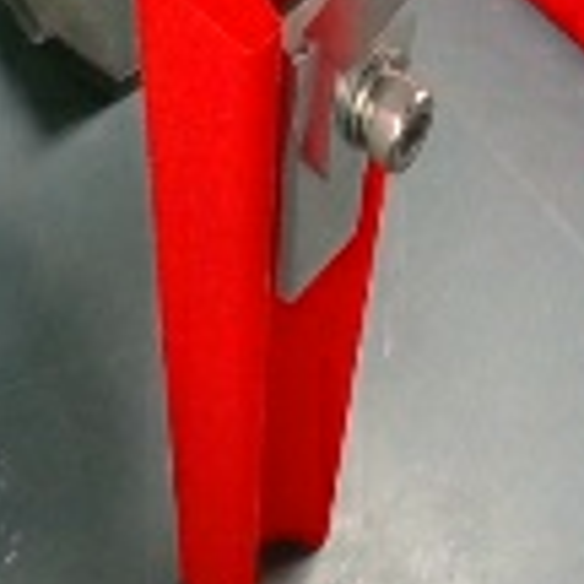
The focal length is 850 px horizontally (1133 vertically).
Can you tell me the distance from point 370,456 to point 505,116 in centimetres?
12.3

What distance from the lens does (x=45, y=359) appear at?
256 millimetres

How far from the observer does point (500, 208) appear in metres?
0.301

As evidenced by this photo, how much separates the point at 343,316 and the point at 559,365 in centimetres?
11.4

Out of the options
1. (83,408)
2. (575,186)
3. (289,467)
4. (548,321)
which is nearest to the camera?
(289,467)

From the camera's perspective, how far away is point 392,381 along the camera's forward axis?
0.265 meters

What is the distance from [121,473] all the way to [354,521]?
68 millimetres

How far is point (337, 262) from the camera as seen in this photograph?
17.5cm

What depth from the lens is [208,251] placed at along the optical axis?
0.484ft

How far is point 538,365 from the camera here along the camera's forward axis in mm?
273

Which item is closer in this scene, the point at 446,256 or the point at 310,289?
the point at 310,289

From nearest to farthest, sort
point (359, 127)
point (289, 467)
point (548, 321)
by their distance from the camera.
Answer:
point (359, 127) → point (289, 467) → point (548, 321)

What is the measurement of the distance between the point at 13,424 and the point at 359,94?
0.159m

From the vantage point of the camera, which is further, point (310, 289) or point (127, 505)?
point (127, 505)

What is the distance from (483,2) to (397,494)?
17.2 cm

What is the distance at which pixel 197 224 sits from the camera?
14.5cm

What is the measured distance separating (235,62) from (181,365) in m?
0.064

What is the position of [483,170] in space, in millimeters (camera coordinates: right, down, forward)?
(68, -32, 309)

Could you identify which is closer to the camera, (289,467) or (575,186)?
(289,467)

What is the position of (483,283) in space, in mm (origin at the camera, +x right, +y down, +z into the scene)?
(63, -2, 286)

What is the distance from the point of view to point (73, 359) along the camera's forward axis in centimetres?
25.7

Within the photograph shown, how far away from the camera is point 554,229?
299 millimetres

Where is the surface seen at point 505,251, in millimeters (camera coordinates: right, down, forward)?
(72, -10, 293)
